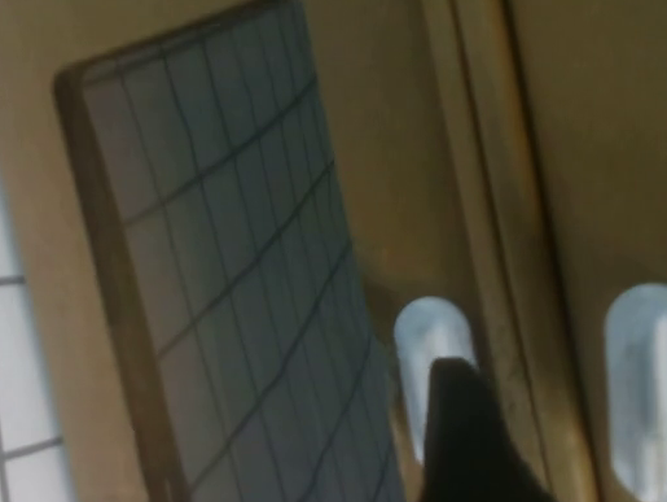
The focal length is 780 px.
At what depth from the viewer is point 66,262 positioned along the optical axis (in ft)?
0.691

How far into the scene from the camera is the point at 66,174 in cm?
20.6

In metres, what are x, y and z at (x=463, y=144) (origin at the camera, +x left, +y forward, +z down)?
(-0.024, 0.148, -0.020)

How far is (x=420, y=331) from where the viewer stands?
0.515 ft

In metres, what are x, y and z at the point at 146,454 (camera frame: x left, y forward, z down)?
(0.050, 0.209, 0.055)

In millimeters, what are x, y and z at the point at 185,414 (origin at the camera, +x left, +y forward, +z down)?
(40, 211, 45)

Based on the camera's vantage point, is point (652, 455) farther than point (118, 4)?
No

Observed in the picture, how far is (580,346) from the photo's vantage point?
0.481 feet

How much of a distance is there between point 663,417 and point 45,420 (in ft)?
0.550

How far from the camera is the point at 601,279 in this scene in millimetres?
142

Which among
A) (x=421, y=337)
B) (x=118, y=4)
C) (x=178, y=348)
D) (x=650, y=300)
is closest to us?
(x=650, y=300)

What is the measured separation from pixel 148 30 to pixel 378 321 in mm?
89

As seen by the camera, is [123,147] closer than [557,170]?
No

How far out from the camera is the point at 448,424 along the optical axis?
0.306 feet

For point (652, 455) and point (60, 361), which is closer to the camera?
point (652, 455)

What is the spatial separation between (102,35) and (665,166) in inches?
5.20

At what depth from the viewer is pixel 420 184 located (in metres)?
0.158

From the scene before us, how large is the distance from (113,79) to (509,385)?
12.1 centimetres

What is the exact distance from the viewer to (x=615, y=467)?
0.142m

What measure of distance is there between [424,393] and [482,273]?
2.7cm

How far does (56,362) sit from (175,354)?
3.8cm

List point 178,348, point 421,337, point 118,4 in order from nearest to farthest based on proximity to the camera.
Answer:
1. point 421,337
2. point 118,4
3. point 178,348

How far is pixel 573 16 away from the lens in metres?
0.138
